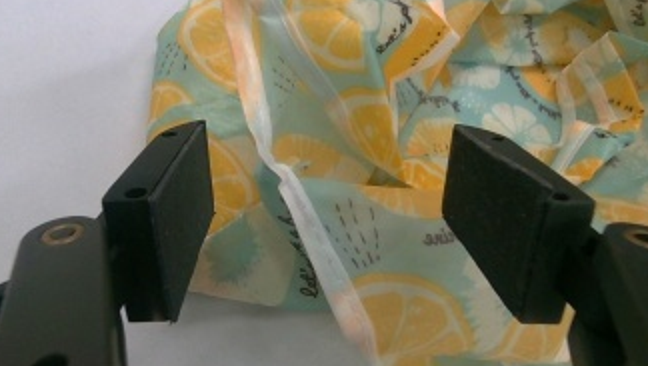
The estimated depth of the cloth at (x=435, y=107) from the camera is 0.190 metres.
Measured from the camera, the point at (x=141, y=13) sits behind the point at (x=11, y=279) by 0.128 metres.
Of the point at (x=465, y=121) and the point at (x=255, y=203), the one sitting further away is the point at (x=465, y=121).
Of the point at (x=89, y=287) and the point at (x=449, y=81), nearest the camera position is the point at (x=89, y=287).
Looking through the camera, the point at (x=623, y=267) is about 0.067 metres away.
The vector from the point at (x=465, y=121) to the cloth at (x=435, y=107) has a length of 0.020 metres.
